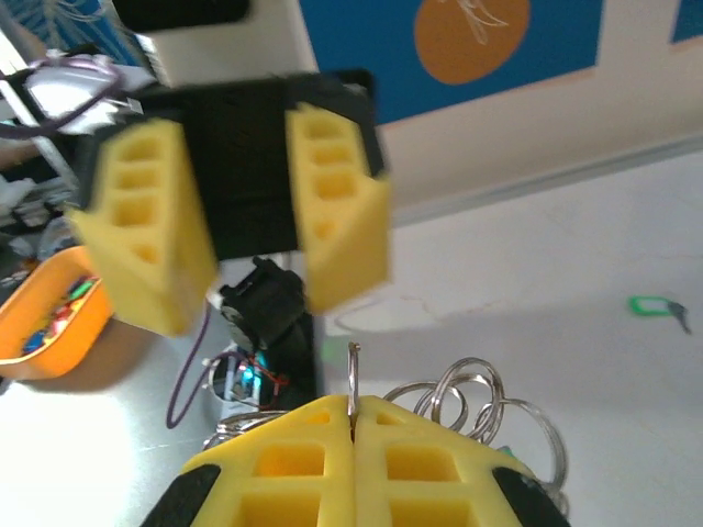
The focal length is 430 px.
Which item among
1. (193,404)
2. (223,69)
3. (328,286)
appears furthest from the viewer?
(193,404)

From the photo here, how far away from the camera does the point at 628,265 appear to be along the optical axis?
52.8 centimetres

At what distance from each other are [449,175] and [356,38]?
11.03 inches

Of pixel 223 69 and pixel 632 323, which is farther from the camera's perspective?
pixel 632 323

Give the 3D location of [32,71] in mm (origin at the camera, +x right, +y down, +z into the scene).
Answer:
(-286, -173, 385)

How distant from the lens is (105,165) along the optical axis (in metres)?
0.114

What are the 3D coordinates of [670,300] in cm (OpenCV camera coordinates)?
(36.0, 4.1, 47.9)

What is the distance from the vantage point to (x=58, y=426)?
21.99 inches

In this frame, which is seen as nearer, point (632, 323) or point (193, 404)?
point (632, 323)

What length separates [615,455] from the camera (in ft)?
1.250

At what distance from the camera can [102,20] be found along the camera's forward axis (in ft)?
1.823

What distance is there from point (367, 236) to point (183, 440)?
488mm

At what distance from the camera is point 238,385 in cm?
53.2

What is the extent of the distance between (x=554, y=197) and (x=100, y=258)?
2.210ft

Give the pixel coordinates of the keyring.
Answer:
(354,374)

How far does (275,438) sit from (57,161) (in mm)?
465

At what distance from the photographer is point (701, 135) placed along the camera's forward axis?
726 millimetres

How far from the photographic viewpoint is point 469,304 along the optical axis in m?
0.544
